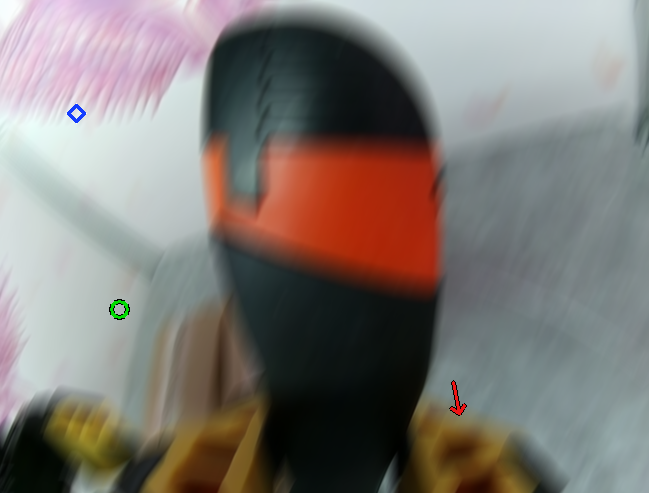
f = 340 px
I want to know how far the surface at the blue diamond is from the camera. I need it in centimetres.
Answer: 46.4
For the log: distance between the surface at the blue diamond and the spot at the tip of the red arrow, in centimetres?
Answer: 77.2
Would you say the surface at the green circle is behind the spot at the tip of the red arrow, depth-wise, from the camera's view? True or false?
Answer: True.
